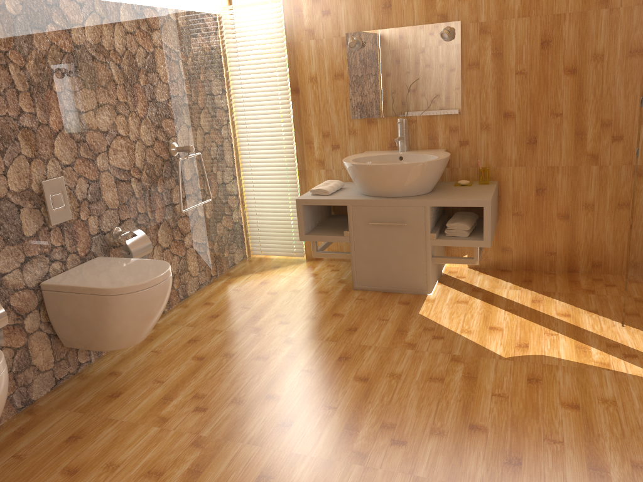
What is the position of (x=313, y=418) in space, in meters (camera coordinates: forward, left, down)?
(2.17, 0.03, 0.70)

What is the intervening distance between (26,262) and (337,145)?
2038 mm

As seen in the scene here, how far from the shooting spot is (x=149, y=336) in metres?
3.01

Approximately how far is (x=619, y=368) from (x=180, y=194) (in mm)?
2357

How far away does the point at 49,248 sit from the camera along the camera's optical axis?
2467mm

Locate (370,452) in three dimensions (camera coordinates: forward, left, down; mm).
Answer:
(1959, -171, 743)

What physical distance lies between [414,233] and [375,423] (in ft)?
4.35

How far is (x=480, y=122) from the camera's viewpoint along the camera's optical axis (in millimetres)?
3329

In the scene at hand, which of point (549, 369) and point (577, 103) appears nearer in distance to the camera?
point (549, 369)

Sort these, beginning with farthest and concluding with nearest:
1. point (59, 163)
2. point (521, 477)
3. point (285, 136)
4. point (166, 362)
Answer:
1. point (285, 136)
2. point (166, 362)
3. point (59, 163)
4. point (521, 477)

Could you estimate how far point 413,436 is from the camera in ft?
6.64

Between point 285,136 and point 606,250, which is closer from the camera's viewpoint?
point 606,250

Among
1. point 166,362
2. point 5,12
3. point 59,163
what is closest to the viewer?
point 5,12

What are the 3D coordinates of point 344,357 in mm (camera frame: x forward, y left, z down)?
(2621, -108, 548)

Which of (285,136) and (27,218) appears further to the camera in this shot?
(285,136)

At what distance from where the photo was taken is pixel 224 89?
3777mm

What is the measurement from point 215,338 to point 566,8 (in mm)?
2575

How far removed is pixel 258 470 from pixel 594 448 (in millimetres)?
1145

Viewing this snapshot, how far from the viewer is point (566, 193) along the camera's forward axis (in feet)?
10.8

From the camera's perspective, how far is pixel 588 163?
10.5ft

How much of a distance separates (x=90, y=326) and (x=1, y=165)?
75cm

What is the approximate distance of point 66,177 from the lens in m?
2.55

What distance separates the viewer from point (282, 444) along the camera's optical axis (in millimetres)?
2037
